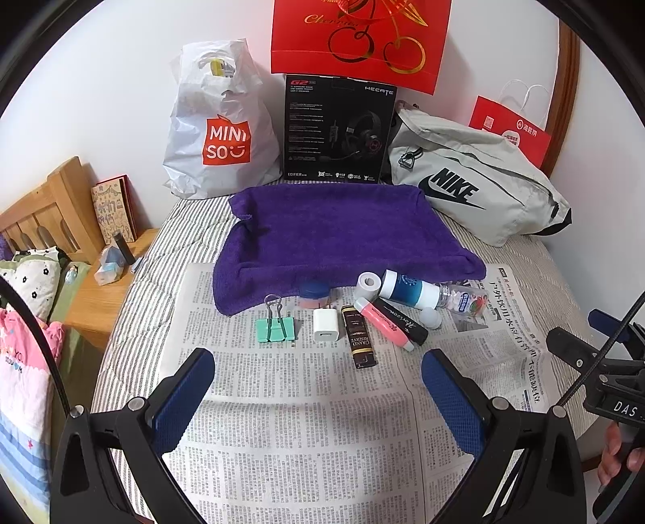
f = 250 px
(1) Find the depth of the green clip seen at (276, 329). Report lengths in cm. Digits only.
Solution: 26.7
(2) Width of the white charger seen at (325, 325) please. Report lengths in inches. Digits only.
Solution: 1.0
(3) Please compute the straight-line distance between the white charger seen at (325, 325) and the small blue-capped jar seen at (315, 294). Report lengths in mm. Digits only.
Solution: 38
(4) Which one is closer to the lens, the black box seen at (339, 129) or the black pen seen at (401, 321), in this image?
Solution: black pen
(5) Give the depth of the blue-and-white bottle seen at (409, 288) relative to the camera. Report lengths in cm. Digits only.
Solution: 28.8
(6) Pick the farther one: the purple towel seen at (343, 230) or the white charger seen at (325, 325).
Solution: purple towel
